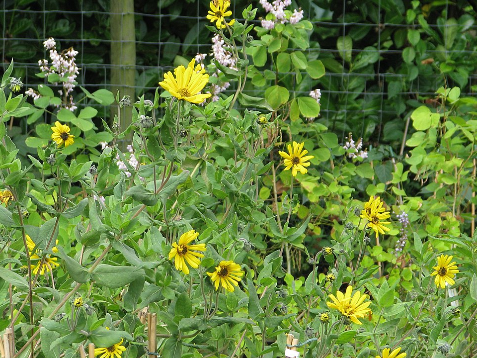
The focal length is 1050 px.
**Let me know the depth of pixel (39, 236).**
1.60 meters

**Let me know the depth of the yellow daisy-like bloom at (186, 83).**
1.48 meters

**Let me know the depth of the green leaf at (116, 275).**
1.52 meters

